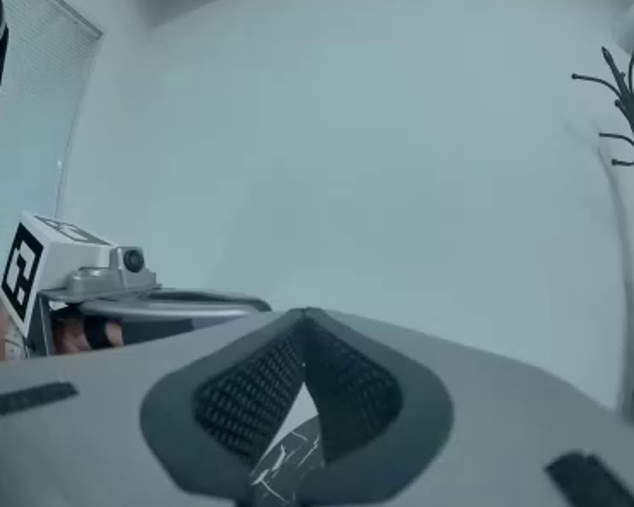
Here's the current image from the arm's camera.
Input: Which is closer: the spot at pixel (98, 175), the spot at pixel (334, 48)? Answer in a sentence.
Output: That would be the spot at pixel (334, 48).
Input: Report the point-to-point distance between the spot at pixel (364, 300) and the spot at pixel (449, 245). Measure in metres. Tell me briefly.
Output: Around 0.335 m.
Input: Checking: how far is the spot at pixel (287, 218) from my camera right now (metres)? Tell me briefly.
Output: 0.920 m from the camera.
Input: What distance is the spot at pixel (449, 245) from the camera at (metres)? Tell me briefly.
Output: Maybe 0.822 m.
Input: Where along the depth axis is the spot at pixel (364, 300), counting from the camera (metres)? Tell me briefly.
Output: Somewhere near 0.884 m.
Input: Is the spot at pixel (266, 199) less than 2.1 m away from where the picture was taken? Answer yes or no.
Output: yes
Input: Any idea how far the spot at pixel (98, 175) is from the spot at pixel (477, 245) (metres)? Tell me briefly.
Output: Somewhere around 1.647 m.
